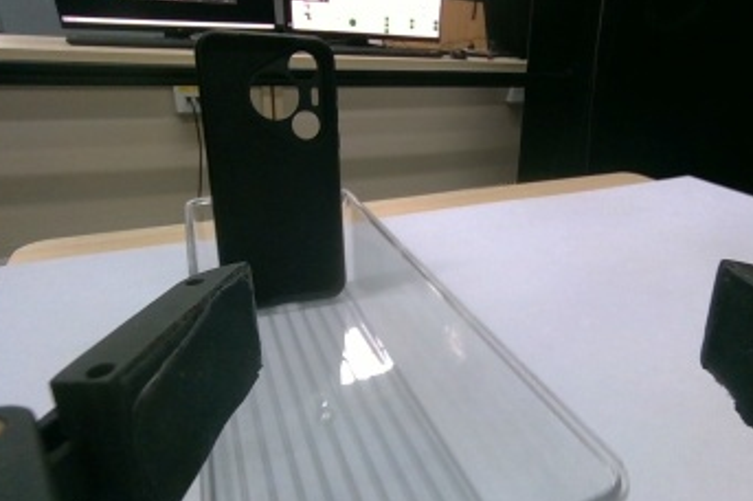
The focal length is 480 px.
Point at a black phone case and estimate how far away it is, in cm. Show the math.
Pixel: (273, 161)
Edges: (263, 36), (285, 301)
Apparent size = √((285 − 263)² + (301 − 36)²) = 266 px
True size ≈ 16.4 cm
Depth = focal length × true size ÷ apparent size = 480 × 16.4 ÷ 266 = 29.6 cm
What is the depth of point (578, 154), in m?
1.64
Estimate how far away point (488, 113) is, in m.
1.93
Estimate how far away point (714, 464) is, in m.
0.22
